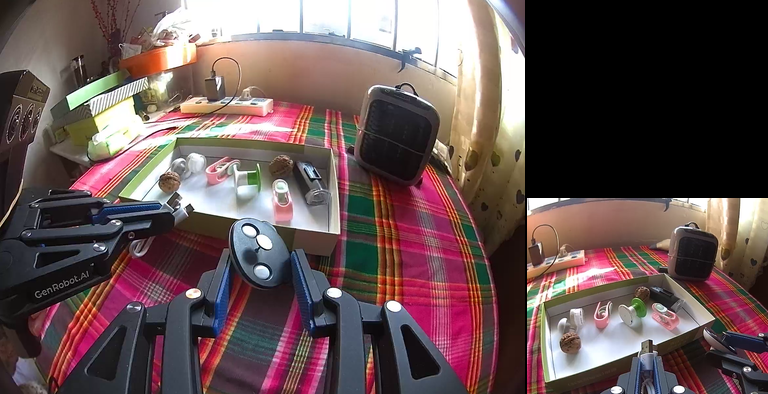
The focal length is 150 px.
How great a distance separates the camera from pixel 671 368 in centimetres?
16.9

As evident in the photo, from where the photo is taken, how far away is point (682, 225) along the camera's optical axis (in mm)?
630

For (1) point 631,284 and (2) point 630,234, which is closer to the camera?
(1) point 631,284

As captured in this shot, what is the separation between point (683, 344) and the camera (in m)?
0.193

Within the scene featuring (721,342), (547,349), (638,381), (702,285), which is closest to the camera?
(638,381)

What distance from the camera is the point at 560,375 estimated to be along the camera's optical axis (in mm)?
138

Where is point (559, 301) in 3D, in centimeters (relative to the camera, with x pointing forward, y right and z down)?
(21.2, -14.6, 0.4)

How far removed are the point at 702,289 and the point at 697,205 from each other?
52.6 cm

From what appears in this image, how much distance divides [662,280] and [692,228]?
0.480 ft

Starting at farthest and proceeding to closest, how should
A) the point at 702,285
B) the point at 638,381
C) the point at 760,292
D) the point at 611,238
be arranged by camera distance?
the point at 760,292 → the point at 611,238 → the point at 702,285 → the point at 638,381

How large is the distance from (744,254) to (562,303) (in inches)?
36.92

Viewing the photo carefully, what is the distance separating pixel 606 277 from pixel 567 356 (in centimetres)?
20.8

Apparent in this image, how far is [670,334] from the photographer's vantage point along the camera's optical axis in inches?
8.46

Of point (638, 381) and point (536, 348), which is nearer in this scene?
point (638, 381)

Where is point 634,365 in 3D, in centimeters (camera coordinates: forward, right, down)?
(9.6, -1.0, 5.0)

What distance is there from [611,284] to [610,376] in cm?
15.5

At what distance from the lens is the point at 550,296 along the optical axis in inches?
10.44

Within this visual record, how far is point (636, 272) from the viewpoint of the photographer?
362 mm

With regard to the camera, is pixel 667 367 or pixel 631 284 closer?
pixel 667 367

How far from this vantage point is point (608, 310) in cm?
22.5

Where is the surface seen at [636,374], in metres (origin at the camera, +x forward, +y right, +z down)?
(0.085, -0.007, 0.051)

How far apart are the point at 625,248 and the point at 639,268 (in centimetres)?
18.7

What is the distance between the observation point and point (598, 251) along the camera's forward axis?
493 mm
